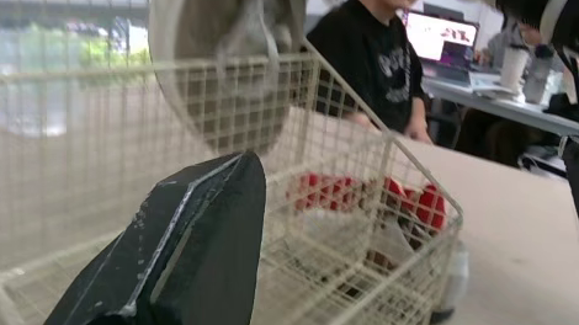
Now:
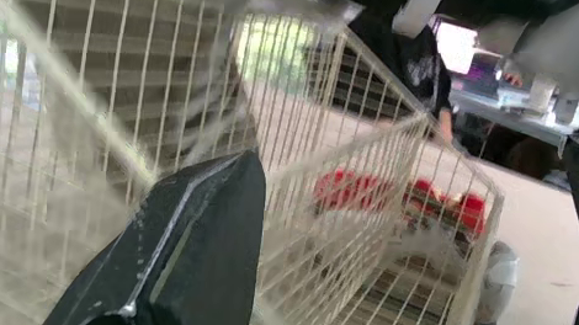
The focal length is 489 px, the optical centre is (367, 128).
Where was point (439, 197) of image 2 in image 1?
[400, 196]
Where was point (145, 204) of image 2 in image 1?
on the gripper
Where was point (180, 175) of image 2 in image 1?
on the gripper
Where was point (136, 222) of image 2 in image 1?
on the gripper
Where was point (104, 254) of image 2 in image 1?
on the gripper
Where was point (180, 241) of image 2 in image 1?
on the gripper
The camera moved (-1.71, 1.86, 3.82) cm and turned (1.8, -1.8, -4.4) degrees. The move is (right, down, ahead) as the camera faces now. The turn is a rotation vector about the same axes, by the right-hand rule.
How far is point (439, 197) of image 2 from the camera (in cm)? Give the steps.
Match in image 1: (400, 196)
Lens distortion: small
Corrected for the turn = (400, 196) rotated by (-1.8, 1.8, 4.4) degrees = (410, 215)
Parallax in x = 410 - 439 = -29 px
Pixels from centre = 410 - 367 = 43 px
Depth = (focal length * move right - pixels from centre * move ahead) / parallax = (489 * (-1.71) - 43 * 3.82) / (-29) = (-836.19 - 164.26) / (-29) = -1000.45 / (-29) = 34.5 cm
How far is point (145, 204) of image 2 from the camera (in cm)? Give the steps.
Match in image 1: it moves with the camera, so can't triangulate
Depth by eye: about 7.0 cm
